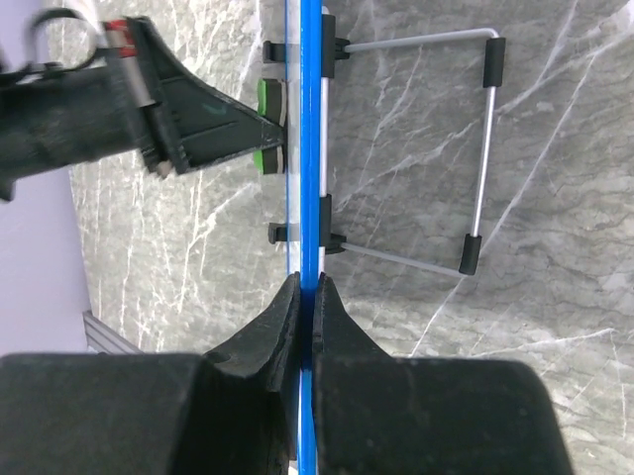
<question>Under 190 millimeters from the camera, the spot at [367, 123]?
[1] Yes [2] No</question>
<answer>2</answer>
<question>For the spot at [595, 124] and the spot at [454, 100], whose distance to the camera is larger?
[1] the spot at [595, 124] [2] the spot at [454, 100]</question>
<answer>2</answer>
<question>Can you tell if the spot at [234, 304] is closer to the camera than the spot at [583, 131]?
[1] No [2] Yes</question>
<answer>1</answer>
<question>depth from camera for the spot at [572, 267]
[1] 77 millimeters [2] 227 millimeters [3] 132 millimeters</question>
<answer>2</answer>
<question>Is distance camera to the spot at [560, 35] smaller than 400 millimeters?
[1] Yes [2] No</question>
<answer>1</answer>
